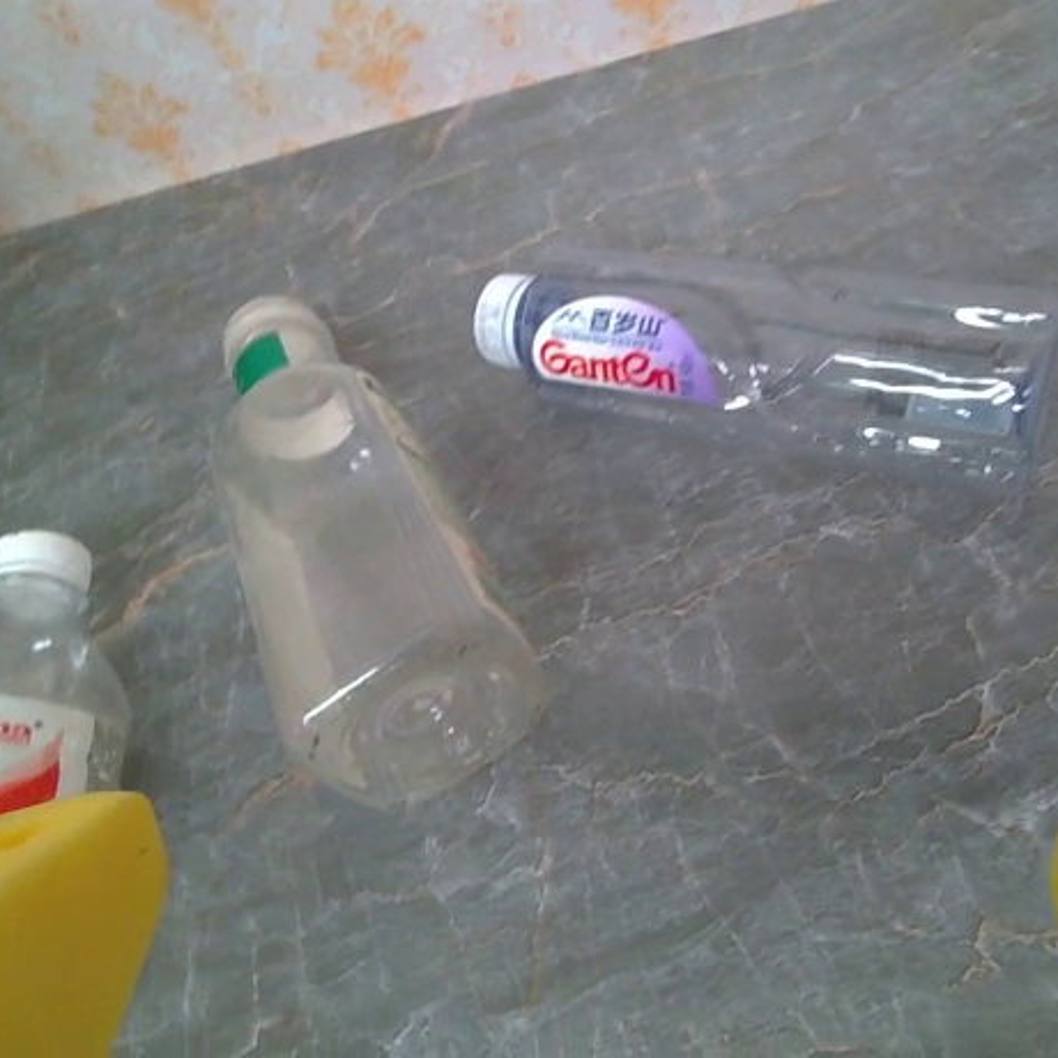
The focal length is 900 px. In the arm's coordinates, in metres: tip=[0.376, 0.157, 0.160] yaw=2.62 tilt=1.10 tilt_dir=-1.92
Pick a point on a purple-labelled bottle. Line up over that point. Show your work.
Purple-labelled bottle: pixel (909, 378)
Going straight down, the gripper lands at: (807, 995)
Gap right in the image ≈ 0.051 m
Gap up in the image ≈ 0.138 m
Image right, in the arm's axes = (cos(yaw), sin(yaw)) = (cos(2.62), sin(2.62)) = (-0.867, 0.498)
Image up, in the arm's axes = (-sin(yaw), cos(yaw)) = (-0.498, -0.867)
Move = gap right × image right + gap up × image up = 0.051 × (-0.867, 0.498) + 0.138 × (-0.498, -0.867) = (-0.113, -0.094) m
New position = tip + move = (0.376, 0.157) + (-0.113, -0.094) = (0.263, 0.063) m
Length of the move = √((-0.113)² + (-0.094)²) = 0.147 m
Lined up before moving (within 0.02 m)? 0.147 ≥ 0.02, so no
